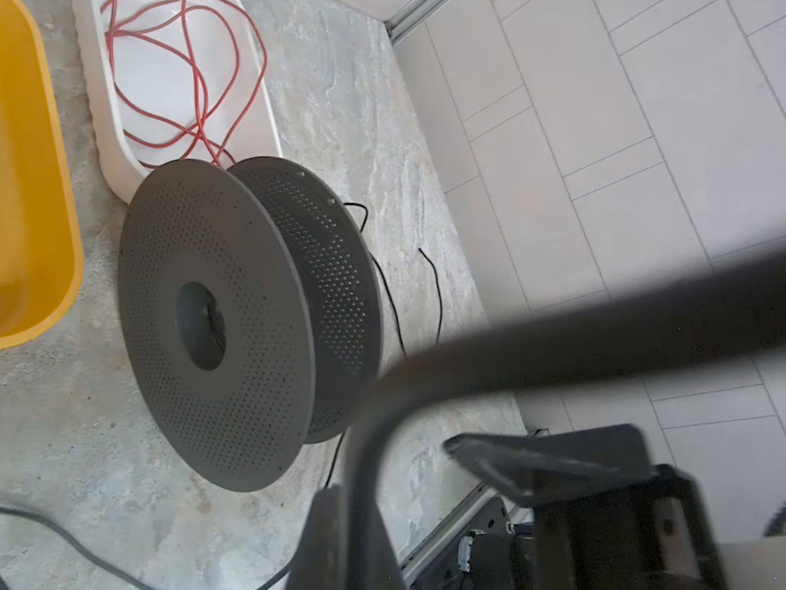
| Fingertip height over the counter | 298 mm |
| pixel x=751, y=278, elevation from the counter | 373 mm |
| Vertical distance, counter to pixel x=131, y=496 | 0 mm |
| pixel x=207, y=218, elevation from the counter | 146 mm |
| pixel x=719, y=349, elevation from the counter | 369 mm |
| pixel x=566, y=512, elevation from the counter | 270 mm |
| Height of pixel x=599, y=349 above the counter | 360 mm |
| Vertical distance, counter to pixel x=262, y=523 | 0 mm |
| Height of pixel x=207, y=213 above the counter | 147 mm |
